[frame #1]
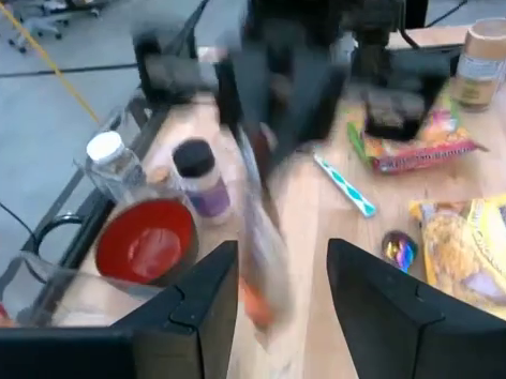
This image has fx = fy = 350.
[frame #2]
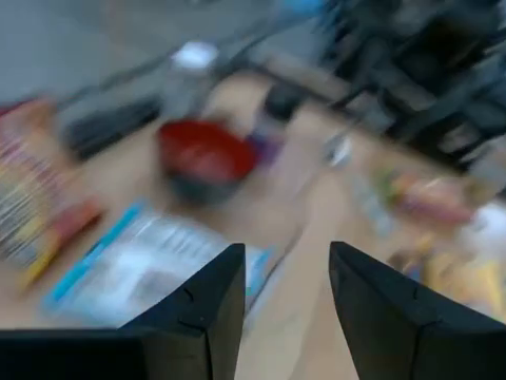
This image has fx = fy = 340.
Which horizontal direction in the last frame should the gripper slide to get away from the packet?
right

